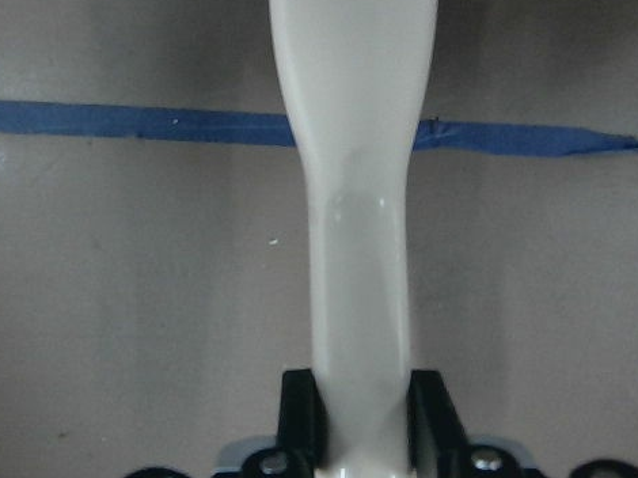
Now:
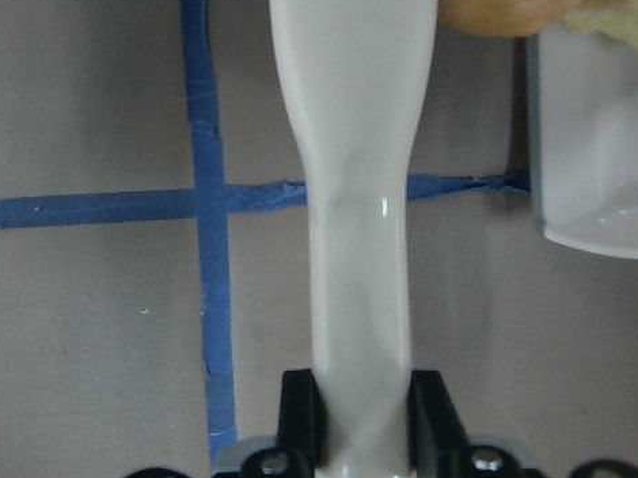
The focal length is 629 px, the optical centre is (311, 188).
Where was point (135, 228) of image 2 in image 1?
[272, 153]
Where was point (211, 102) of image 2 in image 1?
hidden
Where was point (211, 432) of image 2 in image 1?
hidden
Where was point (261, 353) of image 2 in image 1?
hidden
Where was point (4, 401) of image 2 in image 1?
[116, 318]
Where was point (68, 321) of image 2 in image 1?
[191, 243]
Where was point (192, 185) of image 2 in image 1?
hidden
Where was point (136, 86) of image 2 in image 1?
hidden
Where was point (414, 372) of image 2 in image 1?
on the gripper
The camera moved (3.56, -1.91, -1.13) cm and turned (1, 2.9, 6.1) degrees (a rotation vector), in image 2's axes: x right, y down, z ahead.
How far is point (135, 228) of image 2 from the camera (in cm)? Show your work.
In image 1: (272, 153)
Lens distortion: small
Without the rotation = (272, 153) rotated by (-1, -2.9, -6.1) degrees = (237, 170)
Disparity in x = 237 - 135 = 102 px
Pixels from centre = 237 - 311 = -74 px
Depth = (focal length × move right - pixels from centre × move ahead) / disparity = (629 × 3.56 - (-74) × (-1.13)) / 102 = (2239.24 - 83.62) / 102 = 2155.62 / 102 = 21.1 cm
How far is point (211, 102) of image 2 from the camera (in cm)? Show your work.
In image 1: hidden, so can't triangulate
Estimated depth ≈ 20.7 cm
